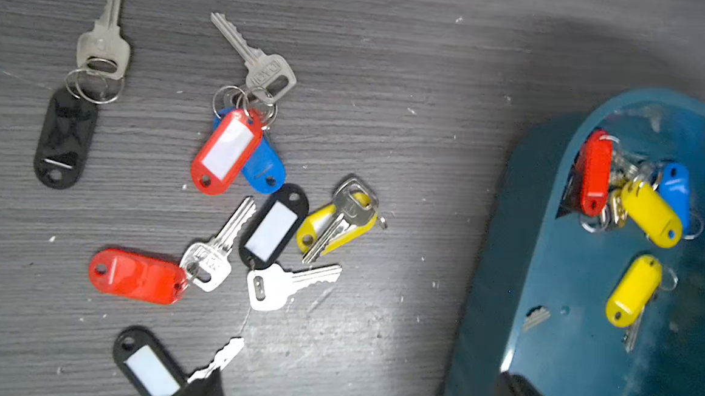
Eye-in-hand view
Prompt: how long is the red-tagged key @ [126, 274]
[A] 0.035 metres [B] 0.074 metres [C] 0.024 metres [D] 0.051 metres
Response: [D] 0.051 metres

Prompt: Can you tell whether the red-tagged key @ [126, 274] is broader than 0.01 metres?
[A] Yes [B] No
Response: [A] Yes

Prompt: How big is the black tag @ [68, 125] along its longest side?
[A] 0.023 metres [B] 0.044 metres [C] 0.012 metres
Response: [B] 0.044 metres

